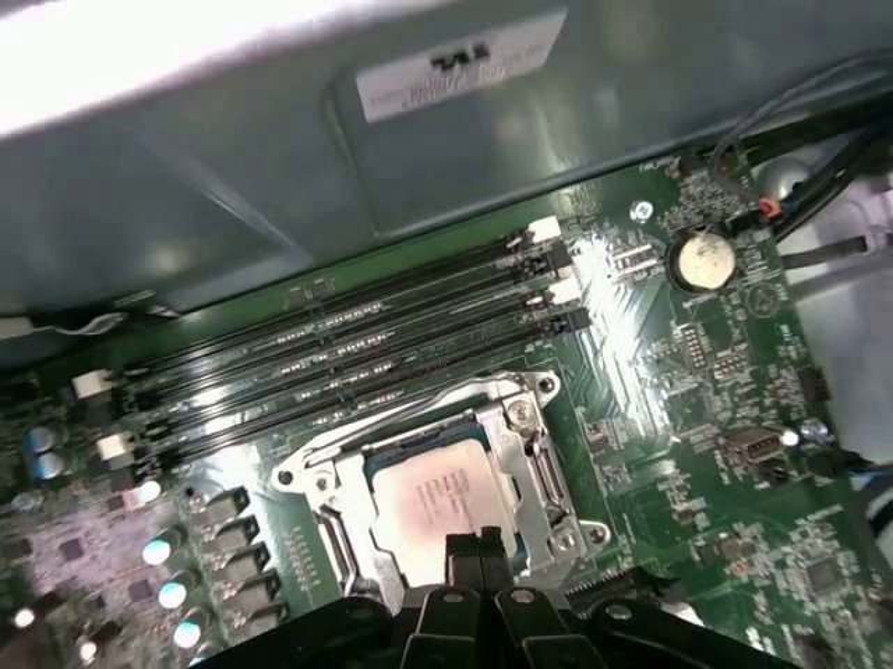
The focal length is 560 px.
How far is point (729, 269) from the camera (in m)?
0.19
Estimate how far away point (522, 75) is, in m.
0.09
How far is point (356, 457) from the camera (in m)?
0.18
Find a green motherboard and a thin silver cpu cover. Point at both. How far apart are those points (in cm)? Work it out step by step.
Green motherboard: pixel (687, 418), depth ≈ 19.6 cm
Thin silver cpu cover: pixel (461, 460), depth ≈ 18.3 cm
Gap in the image plane ≈ 8.2 cm
Depth gap = 19.6 - 18.3 = 1.3 cm
Distance = √(gap in the image plane² + depth gap²) = √(8.2² + 1.3²) = 8.3 cm
